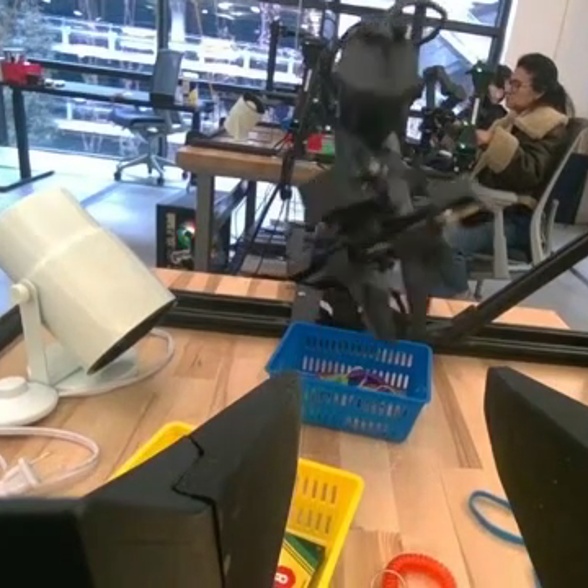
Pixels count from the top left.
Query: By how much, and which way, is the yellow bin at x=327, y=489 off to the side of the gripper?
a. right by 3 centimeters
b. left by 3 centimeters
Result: b. left by 3 centimeters
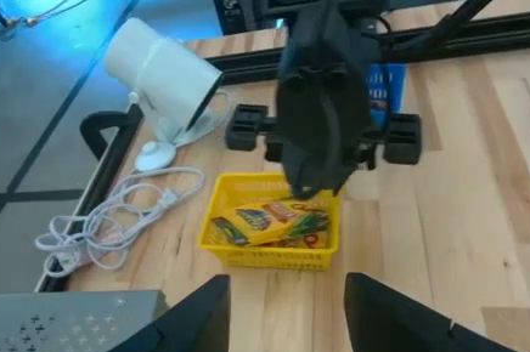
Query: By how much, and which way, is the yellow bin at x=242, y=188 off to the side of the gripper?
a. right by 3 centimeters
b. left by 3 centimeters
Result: b. left by 3 centimeters
